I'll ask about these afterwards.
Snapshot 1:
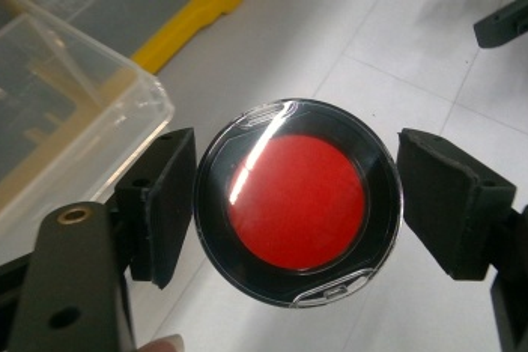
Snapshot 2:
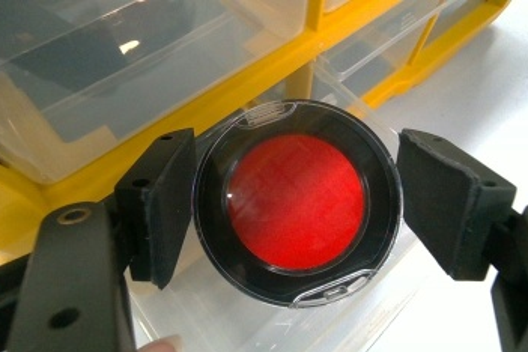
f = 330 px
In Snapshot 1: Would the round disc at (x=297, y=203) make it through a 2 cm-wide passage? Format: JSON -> {"answer": false}
